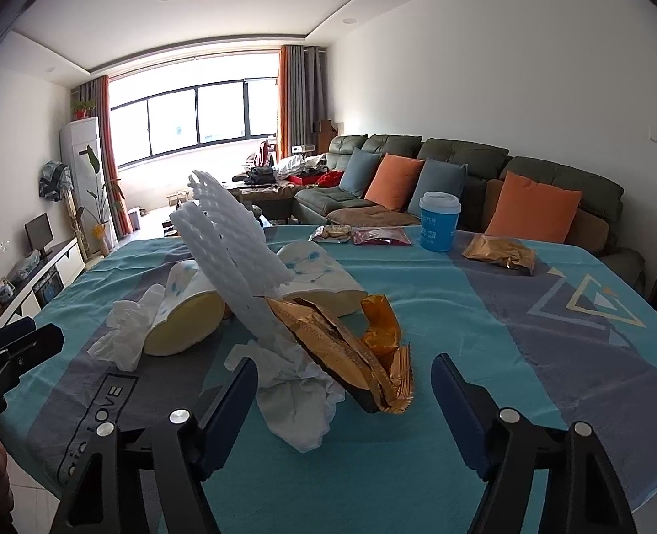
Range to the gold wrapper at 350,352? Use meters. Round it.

0.15 meters

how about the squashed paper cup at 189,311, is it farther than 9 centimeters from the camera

Yes

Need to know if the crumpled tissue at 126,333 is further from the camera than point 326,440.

Yes

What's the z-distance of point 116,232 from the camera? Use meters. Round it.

2.98 meters

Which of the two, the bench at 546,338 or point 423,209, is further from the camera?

Point 423,209

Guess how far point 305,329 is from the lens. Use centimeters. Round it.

15 centimeters

